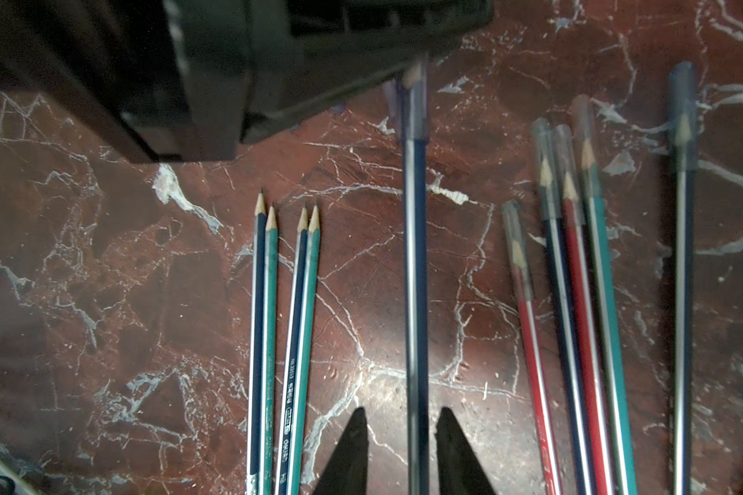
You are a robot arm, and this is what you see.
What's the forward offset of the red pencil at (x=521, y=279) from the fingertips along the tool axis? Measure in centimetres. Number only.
6.4
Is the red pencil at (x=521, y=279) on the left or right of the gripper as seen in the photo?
right
